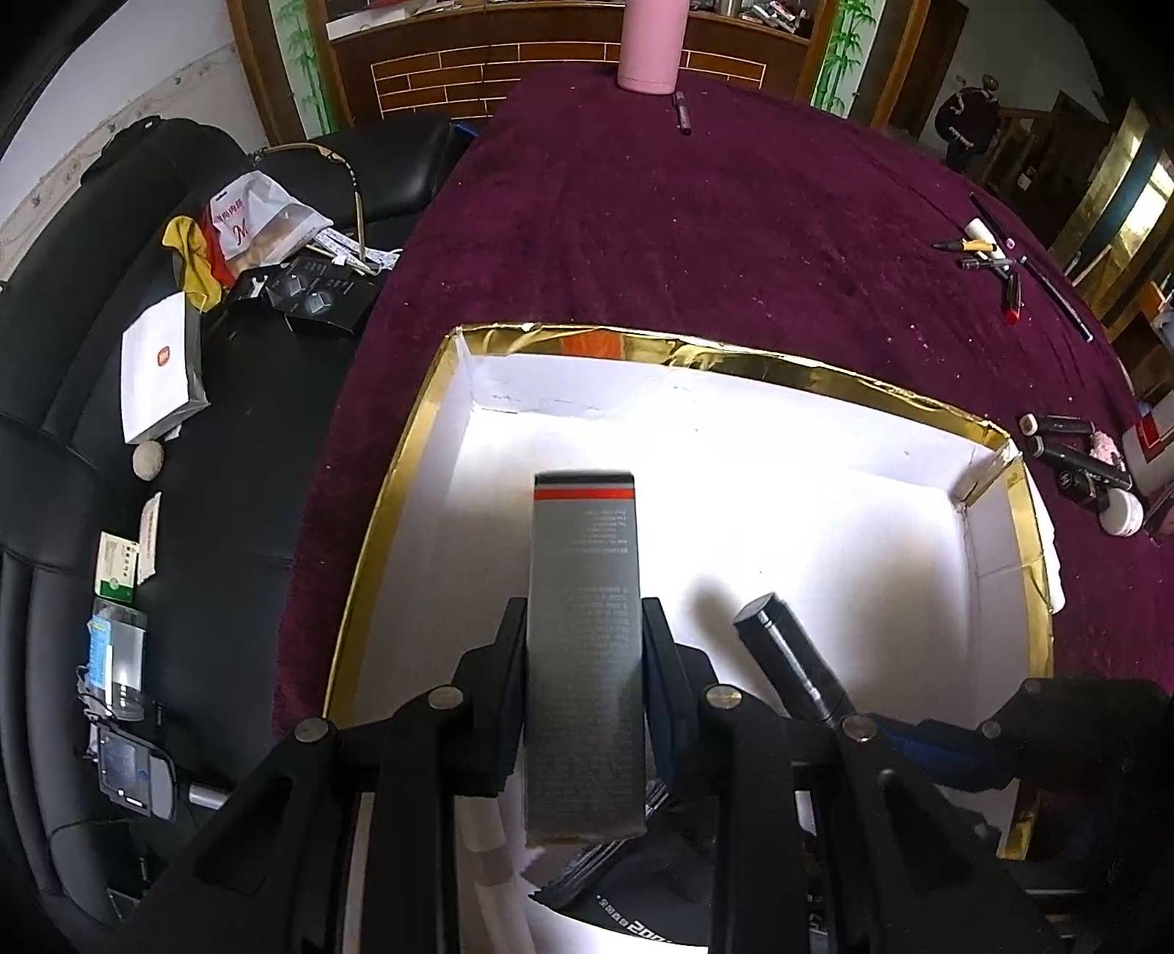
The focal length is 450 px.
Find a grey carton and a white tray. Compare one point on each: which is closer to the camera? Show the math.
Grey carton: pixel (585, 646), depth ≈ 10.0 cm
White tray: pixel (843, 470), depth ≈ 15.6 cm
Compare the depths: 10.0 < 15.6
Closer: grey carton
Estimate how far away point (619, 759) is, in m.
0.09
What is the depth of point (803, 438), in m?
0.15
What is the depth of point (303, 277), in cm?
63.7
